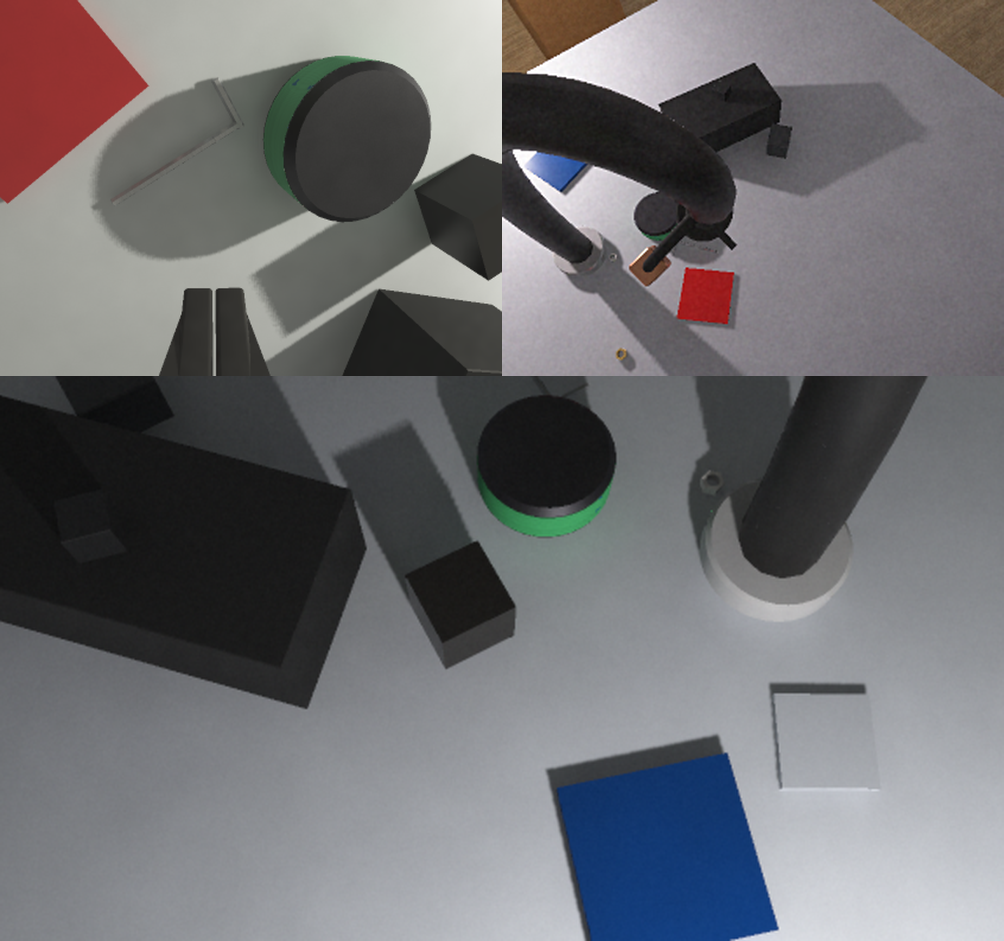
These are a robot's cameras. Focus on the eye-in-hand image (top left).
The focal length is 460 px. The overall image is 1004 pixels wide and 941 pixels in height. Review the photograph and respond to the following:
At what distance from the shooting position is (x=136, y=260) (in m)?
0.249

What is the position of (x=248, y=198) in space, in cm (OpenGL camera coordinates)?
(-0.2, -0.6, -26.1)

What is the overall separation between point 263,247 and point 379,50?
5.13 inches

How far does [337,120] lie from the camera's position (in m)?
0.222

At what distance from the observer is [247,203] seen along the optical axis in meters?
0.262

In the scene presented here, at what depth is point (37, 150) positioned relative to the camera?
0.677 feet

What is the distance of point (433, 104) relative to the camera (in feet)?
0.929

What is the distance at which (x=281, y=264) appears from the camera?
11.24 inches

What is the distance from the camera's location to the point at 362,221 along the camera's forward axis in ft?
0.970

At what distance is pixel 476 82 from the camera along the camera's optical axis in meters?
0.289

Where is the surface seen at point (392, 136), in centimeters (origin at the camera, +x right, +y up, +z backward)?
(7.1, 2.7, -23.7)

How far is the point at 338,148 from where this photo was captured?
0.228 m

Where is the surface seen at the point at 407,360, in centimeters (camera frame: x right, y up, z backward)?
(9.3, -10.2, -28.9)

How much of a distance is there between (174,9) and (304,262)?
168 millimetres
